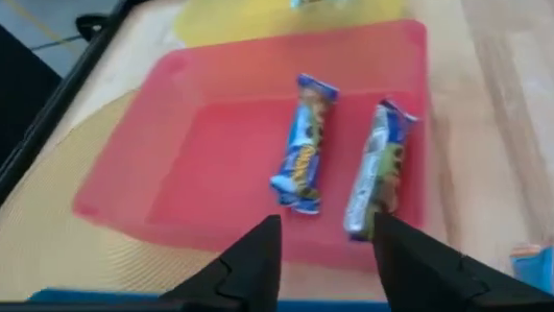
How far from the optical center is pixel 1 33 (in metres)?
2.230

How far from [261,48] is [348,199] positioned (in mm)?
161

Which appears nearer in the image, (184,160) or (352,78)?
(352,78)

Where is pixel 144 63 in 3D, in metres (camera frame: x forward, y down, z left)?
(0.524, -0.140, 0.200)

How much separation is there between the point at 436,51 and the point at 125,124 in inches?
11.93

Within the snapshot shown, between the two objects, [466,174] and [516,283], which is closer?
[516,283]

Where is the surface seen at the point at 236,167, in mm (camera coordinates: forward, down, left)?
(325, 11, 38)

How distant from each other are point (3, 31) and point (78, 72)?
7.558 ft

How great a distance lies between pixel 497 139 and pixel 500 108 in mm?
32

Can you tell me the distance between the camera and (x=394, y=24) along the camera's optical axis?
260mm

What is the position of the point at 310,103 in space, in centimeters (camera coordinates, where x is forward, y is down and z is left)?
(29.8, -4.6, -3.0)

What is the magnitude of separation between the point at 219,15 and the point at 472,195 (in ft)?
1.190

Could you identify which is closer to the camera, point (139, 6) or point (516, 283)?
point (516, 283)

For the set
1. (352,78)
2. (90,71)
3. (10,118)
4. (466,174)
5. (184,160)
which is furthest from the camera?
(10,118)

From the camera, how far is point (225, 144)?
0.348 meters

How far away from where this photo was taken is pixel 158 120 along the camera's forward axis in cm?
35.0

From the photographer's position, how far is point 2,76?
2.175 m

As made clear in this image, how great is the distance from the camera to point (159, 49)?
0.533 metres

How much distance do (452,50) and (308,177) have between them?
195 millimetres

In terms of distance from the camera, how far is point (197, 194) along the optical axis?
0.322 meters

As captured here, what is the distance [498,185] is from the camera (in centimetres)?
22.9

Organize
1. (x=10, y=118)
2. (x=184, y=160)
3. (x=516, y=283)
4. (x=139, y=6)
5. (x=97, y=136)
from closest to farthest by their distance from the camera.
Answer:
1. (x=516, y=283)
2. (x=184, y=160)
3. (x=97, y=136)
4. (x=139, y=6)
5. (x=10, y=118)

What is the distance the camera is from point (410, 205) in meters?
0.240
